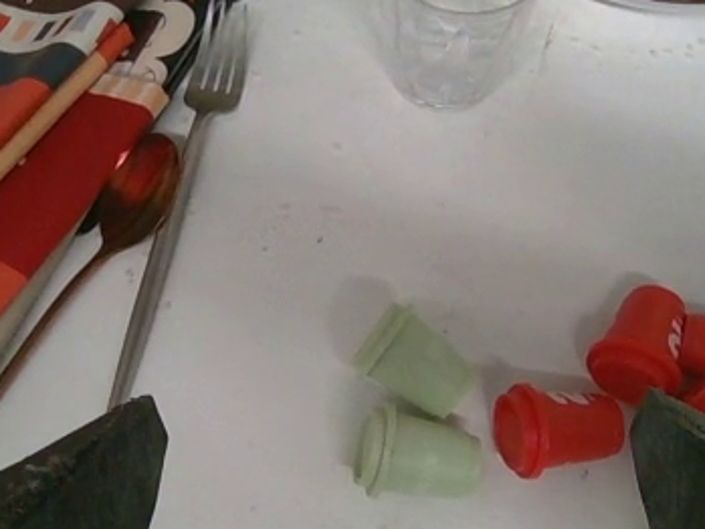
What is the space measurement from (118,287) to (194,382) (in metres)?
0.056

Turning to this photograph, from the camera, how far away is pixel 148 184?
0.346 metres

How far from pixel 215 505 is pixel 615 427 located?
158 millimetres

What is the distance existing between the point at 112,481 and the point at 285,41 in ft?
1.048

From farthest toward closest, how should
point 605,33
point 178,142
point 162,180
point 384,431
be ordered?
point 605,33 > point 178,142 > point 162,180 > point 384,431

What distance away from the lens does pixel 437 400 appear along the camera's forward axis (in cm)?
30.4

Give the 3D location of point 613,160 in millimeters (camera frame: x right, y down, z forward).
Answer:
(123, -49, 375)

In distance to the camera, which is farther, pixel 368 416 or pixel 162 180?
pixel 162 180

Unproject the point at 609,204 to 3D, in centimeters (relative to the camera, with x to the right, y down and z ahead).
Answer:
(11.8, -2.7, 36.5)

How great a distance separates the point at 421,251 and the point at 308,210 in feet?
0.180

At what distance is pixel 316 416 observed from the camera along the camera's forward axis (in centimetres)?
32.2

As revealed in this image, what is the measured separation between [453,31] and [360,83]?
7.8 centimetres

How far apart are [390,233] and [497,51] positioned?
91 mm

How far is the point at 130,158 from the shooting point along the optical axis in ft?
1.146

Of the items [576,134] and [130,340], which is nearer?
[130,340]

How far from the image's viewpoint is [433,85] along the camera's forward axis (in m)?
0.369

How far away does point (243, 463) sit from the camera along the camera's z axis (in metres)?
0.313

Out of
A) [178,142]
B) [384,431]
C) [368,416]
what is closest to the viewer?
[384,431]

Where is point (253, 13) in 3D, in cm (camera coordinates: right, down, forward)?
(-5.1, -12.9, 41.2)

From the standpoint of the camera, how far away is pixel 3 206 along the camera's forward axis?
33.7 centimetres

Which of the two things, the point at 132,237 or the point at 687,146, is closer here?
the point at 132,237

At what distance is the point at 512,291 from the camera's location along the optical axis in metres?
0.346

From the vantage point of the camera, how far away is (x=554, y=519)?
30.4 cm
